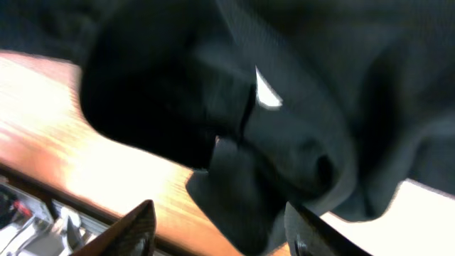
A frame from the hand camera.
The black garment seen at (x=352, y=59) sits 0.112 meters from the gripper's fingertips.
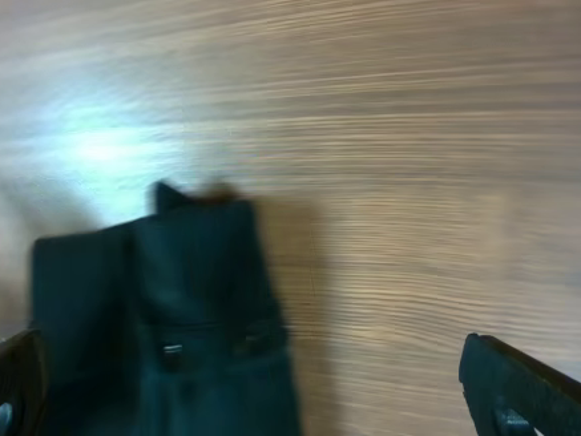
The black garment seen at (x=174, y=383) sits 0.200 meters from the gripper's fingertips.
